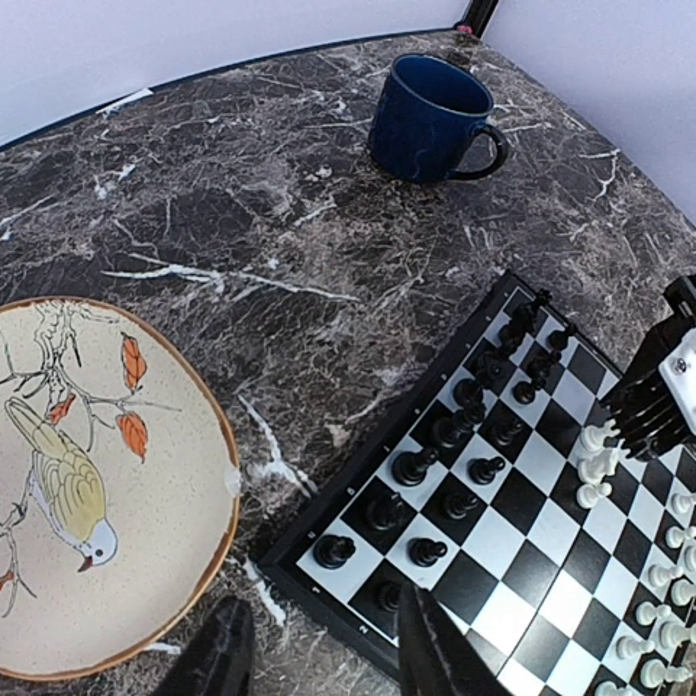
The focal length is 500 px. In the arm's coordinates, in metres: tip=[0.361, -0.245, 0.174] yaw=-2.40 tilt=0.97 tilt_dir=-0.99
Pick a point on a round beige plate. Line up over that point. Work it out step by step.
Round beige plate: at (55, 471)
Going straight down, the gripper lands at: (255, 614)
Error right in the image ≈ -0.108 m
Error up in the image ≈ 0.063 m
Image right, in the arm's axes = (cos(yaw), sin(yaw)) = (cos(-2.40), sin(-2.40)) = (-0.737, -0.675)
Image up, in the arm's axes = (-sin(yaw), cos(yaw)) = (0.675, -0.737)
Move = error right · image right + error up · image up = -0.108 · (-0.737, -0.675) + 0.063 · (0.675, -0.737) = (0.122, 0.026) m
New position = tip + move = (0.361, -0.245) + (0.122, 0.026) = (0.483, -0.219) m
Length of the move = √(0.122² + 0.026²) = 0.125 m
Lined up to begin with (within 0.02 m)? 0.125 ≥ 0.02, so no
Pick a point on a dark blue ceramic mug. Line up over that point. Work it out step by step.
Dark blue ceramic mug: at (435, 108)
Going straight down, the gripper lands at: (255, 614)
Error right in the image ≈ 0.107 m
Error up in the image ≈ 0.322 m
Image right, in the arm's axes = (cos(yaw), sin(yaw)) = (cos(-2.40), sin(-2.40)) = (-0.737, -0.675)
Image up, in the arm's axes = (-sin(yaw), cos(yaw)) = (0.675, -0.737)
Move = error right · image right + error up · image up = 0.107 · (-0.737, -0.675) + 0.322 · (0.675, -0.737) = (0.138, -0.310) m
New position = tip + move = (0.361, -0.245) + (0.138, -0.310) = (0.499, -0.555) m
Length of the move = √(0.138² + (-0.310)²) = 0.339 m
Lined up to begin with (within 0.02 m)? 0.339 ≥ 0.02, so no
